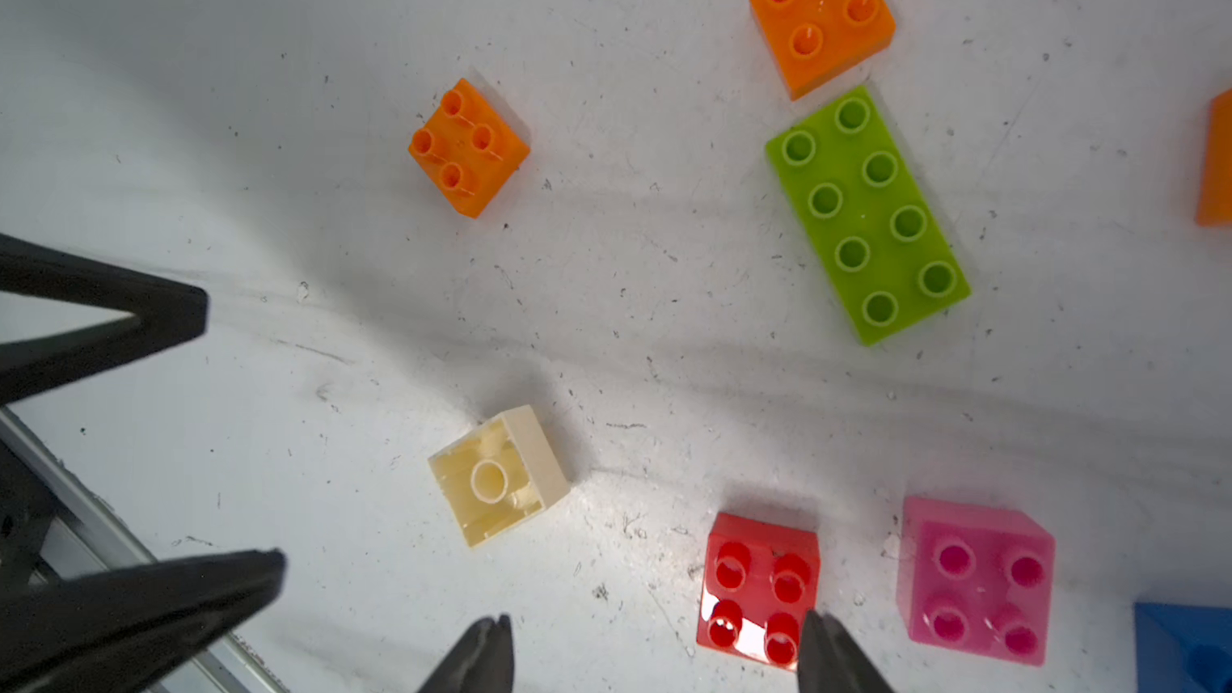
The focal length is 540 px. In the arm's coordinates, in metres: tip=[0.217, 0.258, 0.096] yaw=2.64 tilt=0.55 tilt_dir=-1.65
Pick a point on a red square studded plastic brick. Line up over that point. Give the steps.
Red square studded plastic brick: pixel (756, 583)
Where the gripper would land: (714, 532)
Error right in the image ≈ 0.011 m
Error up in the image ≈ -0.012 m
Image right, in the arm's axes = (cos(yaw), sin(yaw)) = (cos(2.64), sin(2.64)) = (-0.877, 0.481)
Image up, in the arm's axes = (-sin(yaw), cos(yaw)) = (-0.481, -0.877)
Move = error right * image right + error up * image up = 0.011 * (-0.877, 0.481) + (-0.012) * (-0.481, -0.877) = (-0.004, 0.016) m
Goal = tip + move = (0.217, 0.258) + (-0.004, 0.016) = (0.213, 0.274) m
Length of the move = sqrt((-0.004)^2 + 0.016^2) = 0.016 m
Lined up before the move (within 0.02 m)? 0.016 < 0.02, so yes
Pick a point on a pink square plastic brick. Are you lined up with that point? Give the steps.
Pink square plastic brick: pixel (978, 581)
Where the gripper would land: (714, 532)
Error right in the image ≈ 0.068 m
Error up in the image ≈ -0.006 m
Image right, in the arm's axes = (cos(yaw), sin(yaw)) = (cos(2.64), sin(2.64)) = (-0.877, 0.481)
Image up, in the arm's axes = (-sin(yaw), cos(yaw)) = (-0.481, -0.877)
Move = error right * image right + error up * image up = 0.068 * (-0.877, 0.481) + (-0.006) * (-0.481, -0.877) = (-0.057, 0.038) m
Goal = tip + move = (0.217, 0.258) + (-0.057, 0.038) = (0.160, 0.296) m
Length of the move = sqrt((-0.057)^2 + 0.038^2) = 0.069 m
Lined up (within 0.02 m)? 0.069 >= 0.02, so no
